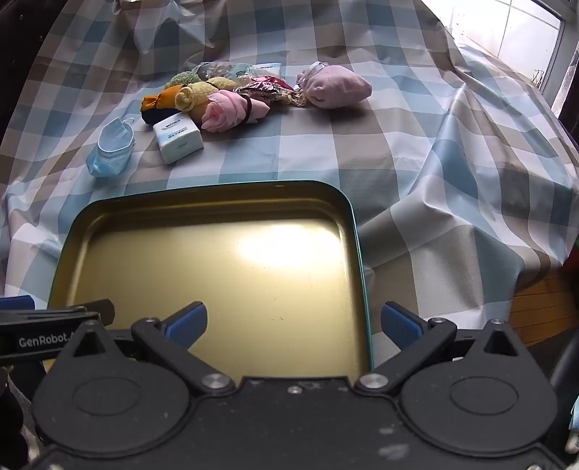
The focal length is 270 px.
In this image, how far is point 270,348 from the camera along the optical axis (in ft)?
0.647

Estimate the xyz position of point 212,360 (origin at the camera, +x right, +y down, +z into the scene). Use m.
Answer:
(-0.067, 0.097, 0.192)

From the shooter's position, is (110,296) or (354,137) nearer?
(110,296)

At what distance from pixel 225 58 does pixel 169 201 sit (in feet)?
1.409

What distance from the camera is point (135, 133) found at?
35.2 centimetres

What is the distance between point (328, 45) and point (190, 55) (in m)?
0.306

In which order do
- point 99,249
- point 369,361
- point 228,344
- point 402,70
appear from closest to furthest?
point 369,361 < point 228,344 < point 99,249 < point 402,70

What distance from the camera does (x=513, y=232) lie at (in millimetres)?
254

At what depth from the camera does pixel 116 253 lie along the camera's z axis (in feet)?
0.800

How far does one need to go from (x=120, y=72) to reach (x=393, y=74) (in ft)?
2.002

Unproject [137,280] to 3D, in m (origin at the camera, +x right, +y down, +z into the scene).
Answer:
(-0.156, 0.041, 0.229)

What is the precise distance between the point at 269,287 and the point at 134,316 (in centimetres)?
13.0

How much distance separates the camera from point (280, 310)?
0.215 m

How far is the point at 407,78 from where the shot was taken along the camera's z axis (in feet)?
1.330

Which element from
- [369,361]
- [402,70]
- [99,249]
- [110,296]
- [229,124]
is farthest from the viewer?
[402,70]

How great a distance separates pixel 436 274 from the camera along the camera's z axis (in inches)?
7.38

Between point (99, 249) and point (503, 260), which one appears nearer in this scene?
point (503, 260)

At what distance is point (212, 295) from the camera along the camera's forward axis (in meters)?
0.222

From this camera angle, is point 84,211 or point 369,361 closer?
point 369,361

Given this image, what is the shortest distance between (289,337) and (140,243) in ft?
0.588

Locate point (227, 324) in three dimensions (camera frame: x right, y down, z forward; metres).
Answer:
(-0.057, 0.071, 0.208)

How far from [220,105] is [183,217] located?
13.6cm

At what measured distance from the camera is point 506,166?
274 millimetres
